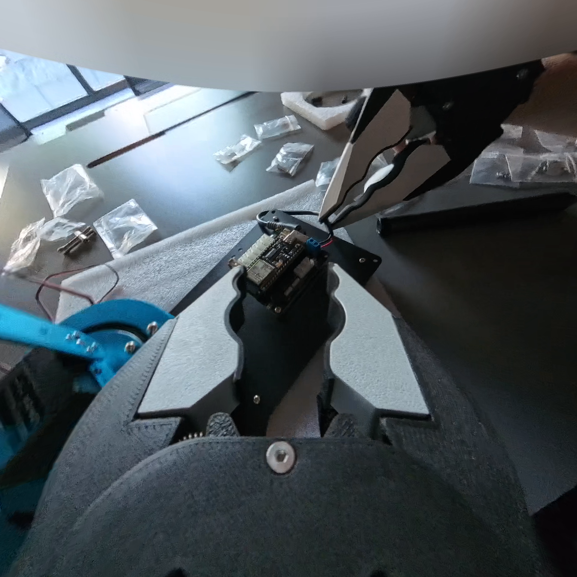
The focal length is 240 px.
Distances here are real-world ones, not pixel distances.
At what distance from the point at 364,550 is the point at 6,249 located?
0.507 m

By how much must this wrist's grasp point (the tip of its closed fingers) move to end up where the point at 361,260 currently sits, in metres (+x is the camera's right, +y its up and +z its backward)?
(0.065, 0.011, -0.060)

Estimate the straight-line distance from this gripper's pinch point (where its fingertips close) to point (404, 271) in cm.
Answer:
12.0

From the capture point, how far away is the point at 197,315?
0.094 metres

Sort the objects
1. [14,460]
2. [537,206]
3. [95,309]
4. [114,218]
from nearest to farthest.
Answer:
[14,460] < [95,309] < [537,206] < [114,218]

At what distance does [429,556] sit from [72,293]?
278mm

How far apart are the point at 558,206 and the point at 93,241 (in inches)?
19.33

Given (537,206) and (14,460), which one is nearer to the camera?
(14,460)

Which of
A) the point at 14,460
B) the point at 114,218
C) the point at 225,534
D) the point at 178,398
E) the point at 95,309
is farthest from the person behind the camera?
the point at 114,218

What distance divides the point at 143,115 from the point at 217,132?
205 mm

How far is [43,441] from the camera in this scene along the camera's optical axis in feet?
0.310

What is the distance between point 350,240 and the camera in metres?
0.235

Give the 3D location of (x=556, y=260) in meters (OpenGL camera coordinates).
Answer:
(0.216, 0.023, -0.195)

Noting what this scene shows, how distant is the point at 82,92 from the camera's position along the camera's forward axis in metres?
2.467

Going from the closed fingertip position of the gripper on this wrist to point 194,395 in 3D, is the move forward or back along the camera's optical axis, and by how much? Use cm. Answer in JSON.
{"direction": "back", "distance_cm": 8.7}

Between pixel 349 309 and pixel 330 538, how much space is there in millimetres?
68

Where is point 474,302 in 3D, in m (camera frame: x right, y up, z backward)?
(0.147, -0.011, -0.191)

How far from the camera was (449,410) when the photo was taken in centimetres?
6.2

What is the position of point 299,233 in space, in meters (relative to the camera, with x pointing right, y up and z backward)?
(0.009, 0.047, -0.208)

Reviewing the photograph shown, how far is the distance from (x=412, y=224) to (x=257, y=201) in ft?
0.569

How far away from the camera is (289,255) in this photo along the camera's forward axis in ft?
0.632

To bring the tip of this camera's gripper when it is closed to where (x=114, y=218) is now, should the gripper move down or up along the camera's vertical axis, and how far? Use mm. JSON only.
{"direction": "up", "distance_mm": 78}

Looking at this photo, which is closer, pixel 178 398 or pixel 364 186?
pixel 178 398

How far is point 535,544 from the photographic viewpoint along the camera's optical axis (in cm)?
4.2

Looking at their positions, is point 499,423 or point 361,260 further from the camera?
point 361,260

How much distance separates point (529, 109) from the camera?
0.193 meters

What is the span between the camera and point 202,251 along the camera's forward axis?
26.3 centimetres
